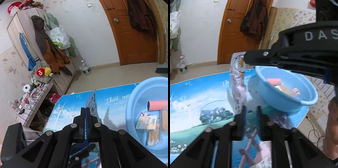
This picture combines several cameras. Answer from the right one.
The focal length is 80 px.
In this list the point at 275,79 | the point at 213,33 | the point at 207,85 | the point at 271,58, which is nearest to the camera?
the point at 271,58

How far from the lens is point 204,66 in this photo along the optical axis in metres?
1.29

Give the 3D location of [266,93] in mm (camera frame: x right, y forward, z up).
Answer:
(37, 222, -26)

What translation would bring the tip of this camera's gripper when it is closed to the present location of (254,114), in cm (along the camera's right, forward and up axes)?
(0.7, 8.9, -4.7)

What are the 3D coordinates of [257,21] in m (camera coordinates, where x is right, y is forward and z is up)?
(0.074, 1.063, 1.099)

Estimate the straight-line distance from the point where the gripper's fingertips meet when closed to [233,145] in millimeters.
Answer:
104

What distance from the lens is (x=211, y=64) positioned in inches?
54.61

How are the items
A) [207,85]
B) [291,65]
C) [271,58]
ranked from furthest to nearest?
[207,85] → [291,65] → [271,58]

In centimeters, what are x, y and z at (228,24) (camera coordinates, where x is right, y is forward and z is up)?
(-43.0, 104.3, 105.5)

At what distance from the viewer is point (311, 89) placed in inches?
10.13

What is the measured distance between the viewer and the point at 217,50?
129.2 centimetres

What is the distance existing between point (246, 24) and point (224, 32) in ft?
1.31

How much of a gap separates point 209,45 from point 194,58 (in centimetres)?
36.3

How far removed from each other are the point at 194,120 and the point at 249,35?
1.57 meters

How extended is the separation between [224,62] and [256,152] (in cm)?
164.2

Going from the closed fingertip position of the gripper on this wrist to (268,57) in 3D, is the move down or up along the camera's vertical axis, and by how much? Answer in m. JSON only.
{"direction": "up", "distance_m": 0.068}

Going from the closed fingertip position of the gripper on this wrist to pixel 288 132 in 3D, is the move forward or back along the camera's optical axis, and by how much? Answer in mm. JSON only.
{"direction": "back", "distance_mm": 67}

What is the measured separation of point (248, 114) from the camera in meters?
0.21

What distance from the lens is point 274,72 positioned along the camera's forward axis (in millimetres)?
355

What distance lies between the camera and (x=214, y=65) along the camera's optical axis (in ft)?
4.65

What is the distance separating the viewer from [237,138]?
0.06 m

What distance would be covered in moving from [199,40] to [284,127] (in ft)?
5.08

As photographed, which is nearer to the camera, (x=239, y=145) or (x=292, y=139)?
(x=292, y=139)

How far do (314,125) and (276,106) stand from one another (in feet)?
4.10

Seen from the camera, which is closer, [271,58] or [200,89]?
[271,58]

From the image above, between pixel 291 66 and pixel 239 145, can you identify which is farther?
pixel 239 145

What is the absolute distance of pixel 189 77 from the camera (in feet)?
3.23
